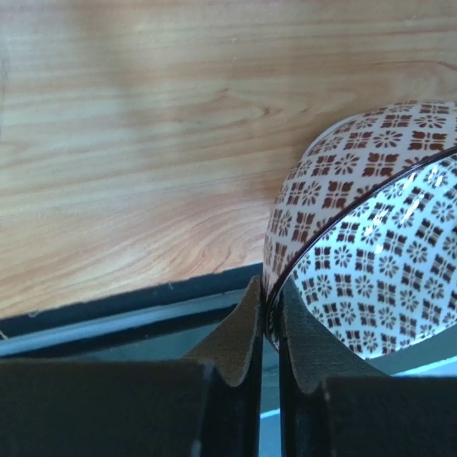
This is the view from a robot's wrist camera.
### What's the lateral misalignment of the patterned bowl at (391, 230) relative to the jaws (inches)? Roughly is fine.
2 in right.

